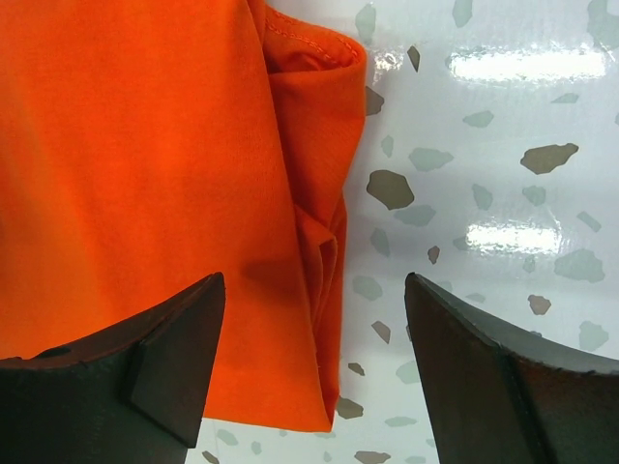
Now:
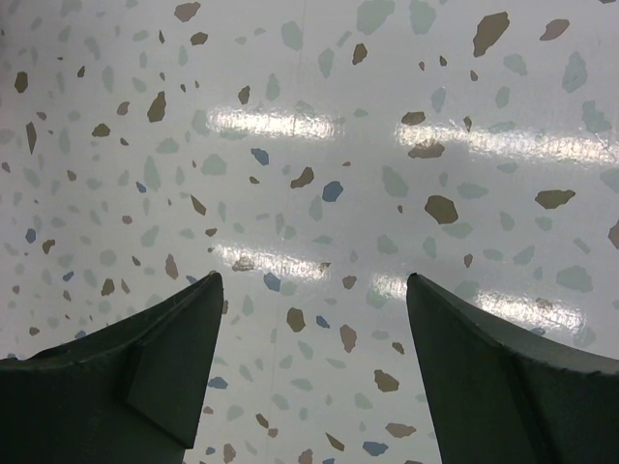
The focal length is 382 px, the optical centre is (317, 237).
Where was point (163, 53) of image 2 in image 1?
out of view
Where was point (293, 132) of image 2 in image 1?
hidden
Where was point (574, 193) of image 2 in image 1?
[576, 148]
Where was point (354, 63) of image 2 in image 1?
out of view
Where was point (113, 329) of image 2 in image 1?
on the gripper
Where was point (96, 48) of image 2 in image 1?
out of view
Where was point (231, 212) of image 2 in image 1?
hidden
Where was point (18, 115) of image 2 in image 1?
out of view
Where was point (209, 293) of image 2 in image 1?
on the gripper
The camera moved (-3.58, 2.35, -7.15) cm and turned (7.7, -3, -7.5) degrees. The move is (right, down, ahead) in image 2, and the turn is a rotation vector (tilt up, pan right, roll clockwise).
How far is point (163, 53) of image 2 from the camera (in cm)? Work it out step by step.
Match in image 1: out of view, so can't triangulate
Estimated depth ≈ 27.3 cm
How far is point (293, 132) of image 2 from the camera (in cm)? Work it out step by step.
Match in image 1: hidden, so can't triangulate
Estimated depth ≈ 25.5 cm
